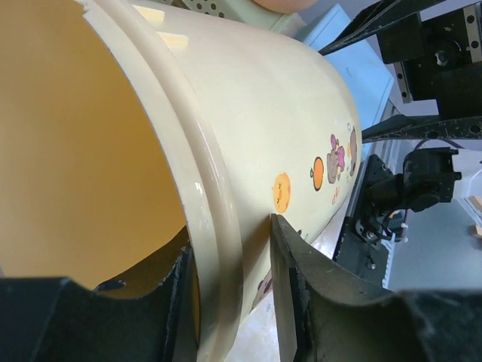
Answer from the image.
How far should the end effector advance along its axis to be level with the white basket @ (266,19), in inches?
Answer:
15.0 in
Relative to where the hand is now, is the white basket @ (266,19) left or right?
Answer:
right
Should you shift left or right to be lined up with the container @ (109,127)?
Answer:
left
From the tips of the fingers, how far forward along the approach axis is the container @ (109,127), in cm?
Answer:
7.8 cm
